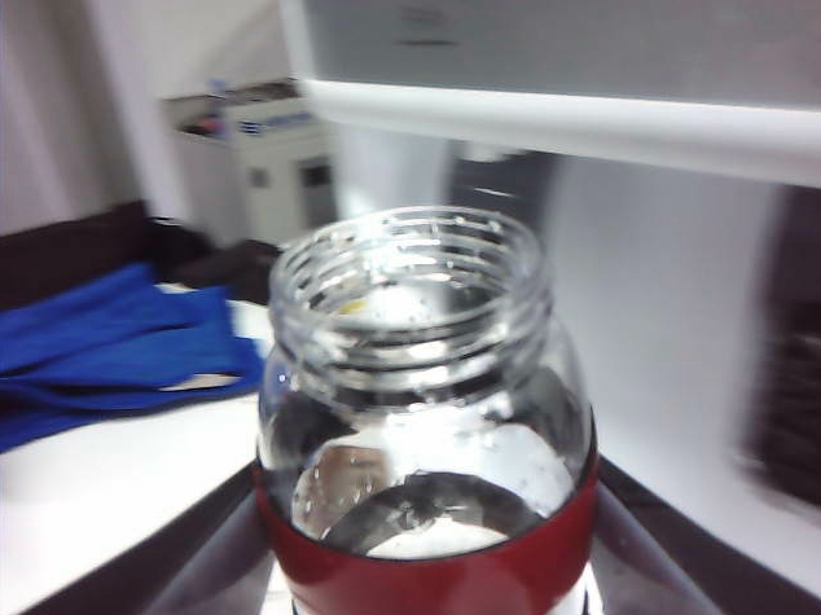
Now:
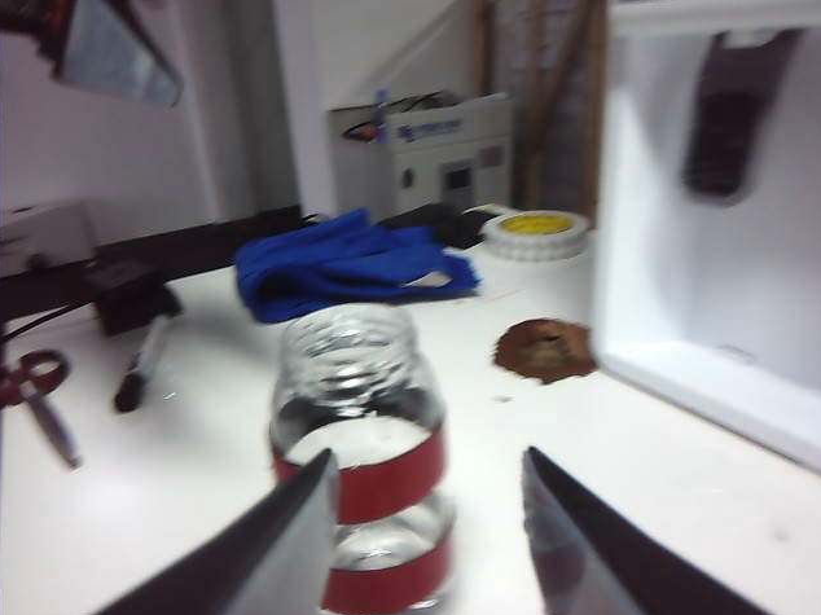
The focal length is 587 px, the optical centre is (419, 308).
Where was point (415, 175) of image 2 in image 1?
[265, 173]
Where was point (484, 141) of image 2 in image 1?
hidden
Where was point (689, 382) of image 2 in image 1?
hidden
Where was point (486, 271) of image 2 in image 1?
hidden
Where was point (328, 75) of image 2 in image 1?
[159, 60]
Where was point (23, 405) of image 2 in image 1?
out of view
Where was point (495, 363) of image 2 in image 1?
hidden
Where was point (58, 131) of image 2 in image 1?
out of view
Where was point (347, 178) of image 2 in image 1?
[193, 175]
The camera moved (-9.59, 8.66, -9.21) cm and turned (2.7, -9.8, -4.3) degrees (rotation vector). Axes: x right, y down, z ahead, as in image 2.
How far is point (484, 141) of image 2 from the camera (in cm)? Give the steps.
In image 1: hidden, so can't triangulate
Estimated depth ≈ 181.1 cm
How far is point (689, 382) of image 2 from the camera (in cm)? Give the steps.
In image 1: hidden, so can't triangulate
Estimated depth ≈ 34.8 cm
